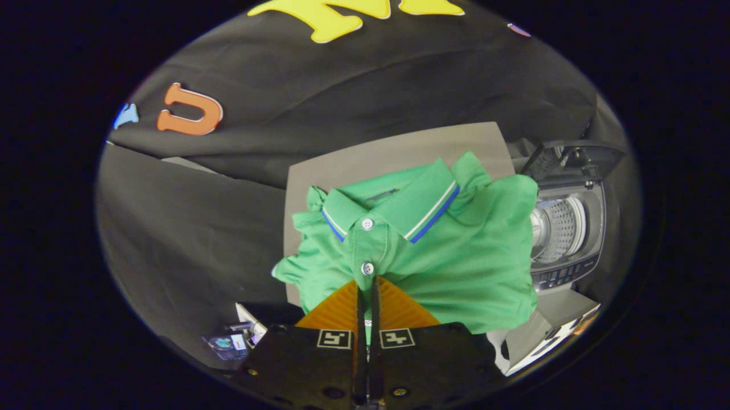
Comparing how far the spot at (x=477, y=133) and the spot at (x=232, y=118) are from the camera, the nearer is the spot at (x=477, y=133).
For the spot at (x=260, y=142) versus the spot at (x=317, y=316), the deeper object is the spot at (x=260, y=142).
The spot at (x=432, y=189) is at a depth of 167 mm.
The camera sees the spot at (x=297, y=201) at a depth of 322 mm.
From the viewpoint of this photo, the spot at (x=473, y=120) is 568 mm away.
